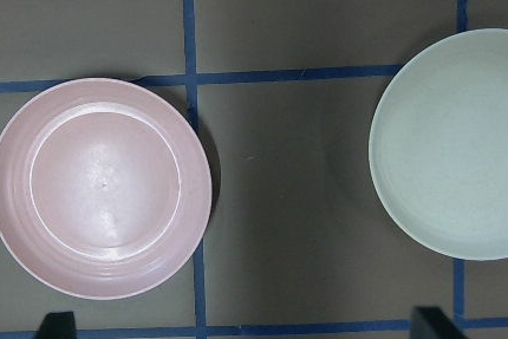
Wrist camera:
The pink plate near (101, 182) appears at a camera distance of 20.2 inches.
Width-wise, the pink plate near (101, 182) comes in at 8.1 inches.
